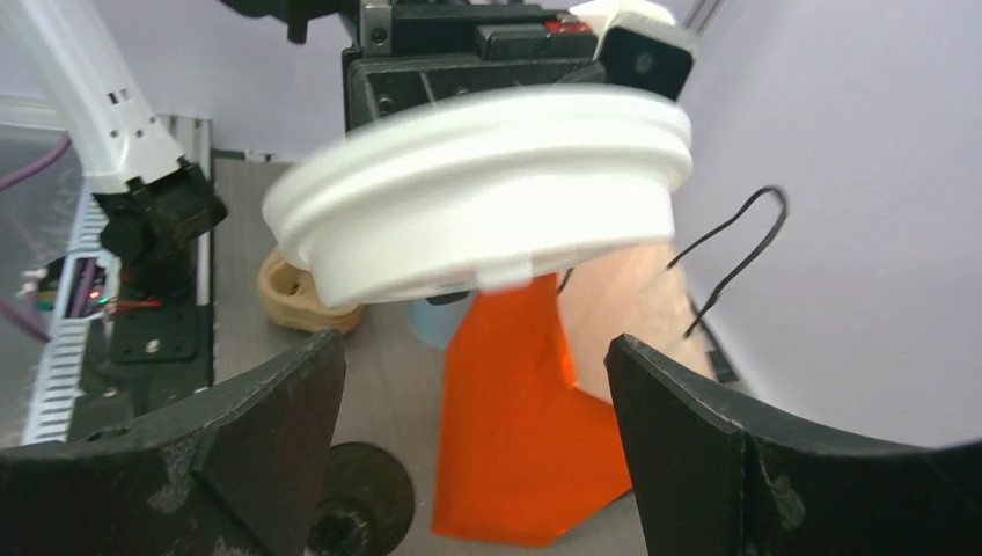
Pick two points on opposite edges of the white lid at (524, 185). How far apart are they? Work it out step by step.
Real size ≈ 8.4 cm
Opposite edges: (268, 222), (691, 162)
Size in pixels = √((691 − 268)² + (222 − 162)²) = 427 px
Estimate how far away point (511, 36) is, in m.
0.182
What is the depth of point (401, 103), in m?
0.172
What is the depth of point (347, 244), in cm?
9.3
